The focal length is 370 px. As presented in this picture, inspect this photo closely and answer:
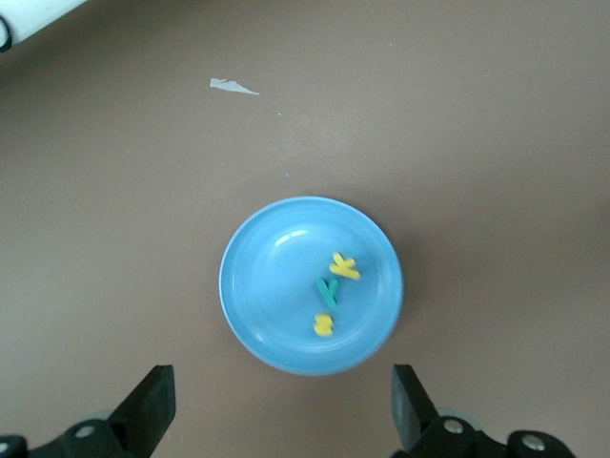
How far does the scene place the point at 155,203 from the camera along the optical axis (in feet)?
1.368

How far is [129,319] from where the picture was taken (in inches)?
17.31

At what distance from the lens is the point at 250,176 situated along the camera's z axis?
1.332 feet

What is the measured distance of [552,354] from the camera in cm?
41.3

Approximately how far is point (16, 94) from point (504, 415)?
26.18 inches

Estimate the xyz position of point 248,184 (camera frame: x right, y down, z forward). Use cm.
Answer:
(-6.6, -5.3, 40.7)

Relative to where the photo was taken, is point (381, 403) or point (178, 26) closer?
point (178, 26)

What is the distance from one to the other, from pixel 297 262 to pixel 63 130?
30.3 cm

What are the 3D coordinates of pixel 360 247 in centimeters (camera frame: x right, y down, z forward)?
(5.7, 1.6, 40.0)

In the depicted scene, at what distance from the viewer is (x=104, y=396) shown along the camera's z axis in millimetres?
457

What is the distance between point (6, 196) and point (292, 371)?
1.276 ft

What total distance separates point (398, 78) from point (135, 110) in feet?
0.936

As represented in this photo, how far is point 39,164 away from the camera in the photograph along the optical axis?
16.51 inches

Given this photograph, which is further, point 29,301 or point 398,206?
point 29,301

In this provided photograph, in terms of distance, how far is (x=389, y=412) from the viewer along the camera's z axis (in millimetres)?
435

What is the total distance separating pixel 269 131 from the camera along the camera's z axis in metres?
0.397

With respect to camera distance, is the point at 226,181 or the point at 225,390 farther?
the point at 225,390

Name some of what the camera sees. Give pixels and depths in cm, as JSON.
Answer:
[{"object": "small white scrap", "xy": [233, 88], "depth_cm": 39.3}, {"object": "blue plate", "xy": [272, 286], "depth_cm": 41.6}]
